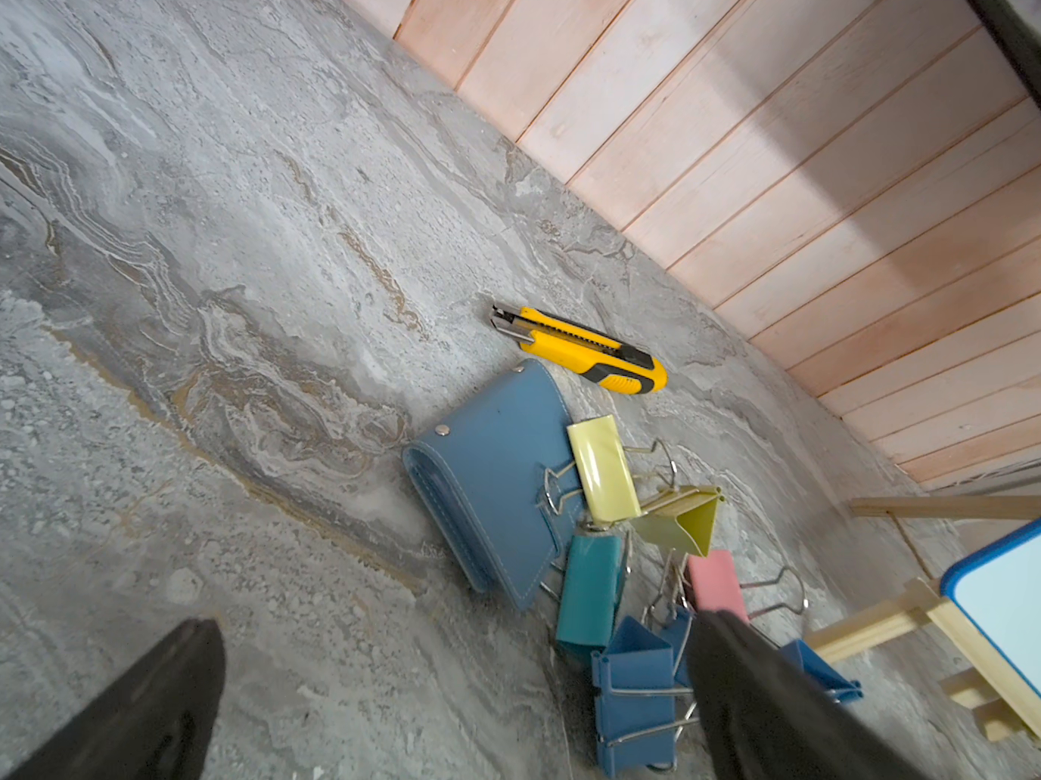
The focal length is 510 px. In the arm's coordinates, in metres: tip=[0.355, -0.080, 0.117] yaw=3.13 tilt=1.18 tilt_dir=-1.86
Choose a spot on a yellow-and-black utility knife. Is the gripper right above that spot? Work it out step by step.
Yellow-and-black utility knife: pixel (583, 351)
Going straight down, the gripper lands at: (277, 676)
Error right in the picture ≈ 0.152 m
Error up in the picture ≈ 0.167 m
Picture right, in the arm's axes = (cos(yaw), sin(yaw)) = (cos(3.13), sin(3.13)) = (-1.000, 0.012)
Picture up, in the arm's axes = (-sin(yaw), cos(yaw)) = (-0.012, -1.000)
Move = error right × picture right + error up × picture up = 0.152 × (-1.000, 0.012) + 0.167 × (-0.012, -1.000) = (-0.154, -0.165) m
Target = tip + move = (0.355, -0.080) + (-0.154, -0.165) = (0.201, -0.245) m
Distance to move = √((-0.154)² + (-0.165)²) = 0.226 m
Lined up (within 0.02 m)? 0.226 ≥ 0.02, so no
